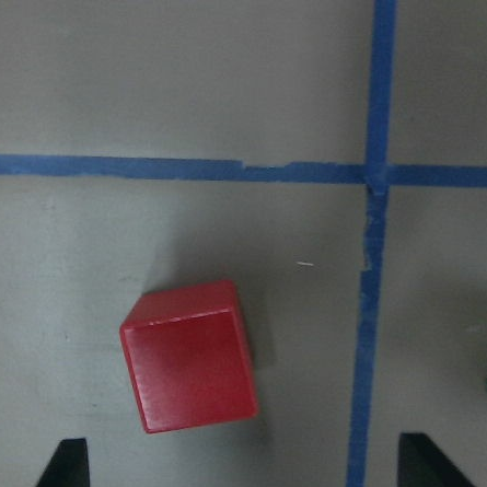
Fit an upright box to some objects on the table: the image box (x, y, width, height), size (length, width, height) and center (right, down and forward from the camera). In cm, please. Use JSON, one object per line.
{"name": "red cube", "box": [120, 280, 137, 153], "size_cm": [5.0, 4.8, 5.0], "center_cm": [-2.2, 4.6, 22.4]}

